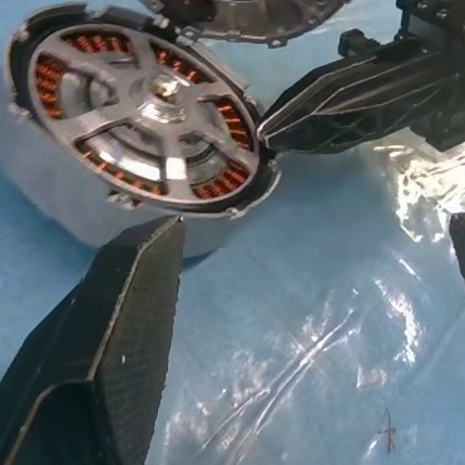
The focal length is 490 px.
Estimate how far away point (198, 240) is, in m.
0.156
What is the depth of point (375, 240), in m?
0.220
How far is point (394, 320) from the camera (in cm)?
19.7
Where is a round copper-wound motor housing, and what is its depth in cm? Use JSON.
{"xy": [125, 128], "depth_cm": 14.7}
